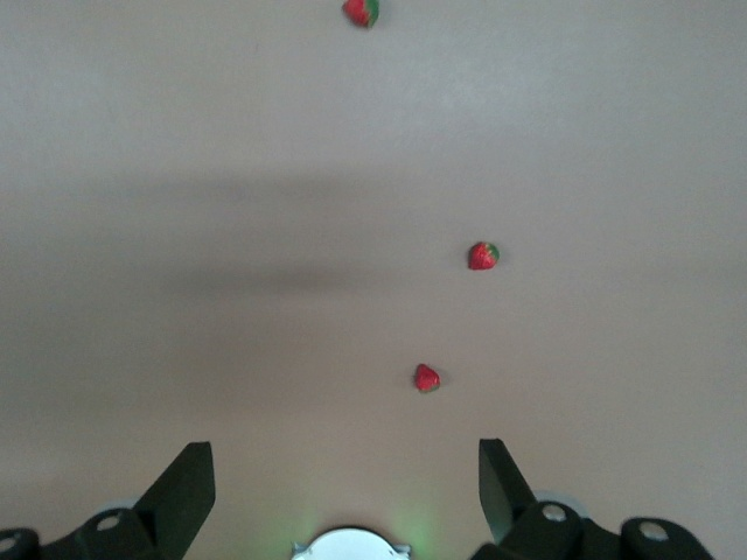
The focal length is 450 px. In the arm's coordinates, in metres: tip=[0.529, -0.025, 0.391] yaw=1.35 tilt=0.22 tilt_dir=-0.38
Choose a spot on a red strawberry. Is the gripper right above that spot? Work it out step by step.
Red strawberry: at (483, 253)
Going straight down, the gripper lands at: (375, 222)
Offset right in the picture ≈ 0.129 m
Offset up in the picture ≈ -0.035 m
Picture right, in the arm's axes = (cos(yaw), sin(yaw)) = (cos(1.35), sin(1.35)) = (0.219, 0.976)
Picture up, in the arm's axes = (-sin(yaw), cos(yaw)) = (-0.976, 0.219)
Move = offset right × picture right + offset up × picture up = 0.129 × (0.219, 0.976) + (-0.035) × (-0.976, 0.219) = (0.062, 0.118) m
Goal = tip + move = (0.529, -0.025) + (0.062, 0.118) = (0.591, 0.093) m
Distance to move = √(0.062² + 0.118²) = 0.133 m
Lined up (within 0.02 m)? 0.133 ≥ 0.02, so no
